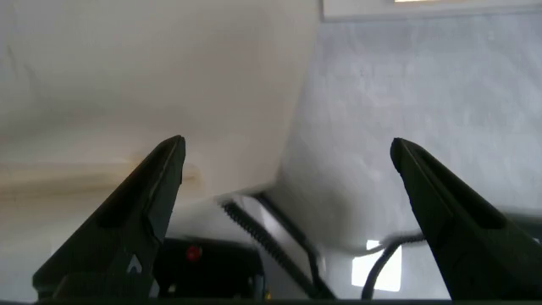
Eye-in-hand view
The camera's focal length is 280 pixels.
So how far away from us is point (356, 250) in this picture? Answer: 0.677 metres.
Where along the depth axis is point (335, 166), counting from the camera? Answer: 0.695 metres.
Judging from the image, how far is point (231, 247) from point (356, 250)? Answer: 0.334 metres.
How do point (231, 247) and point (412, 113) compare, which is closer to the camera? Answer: Point (231, 247).
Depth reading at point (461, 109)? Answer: 0.630 metres.
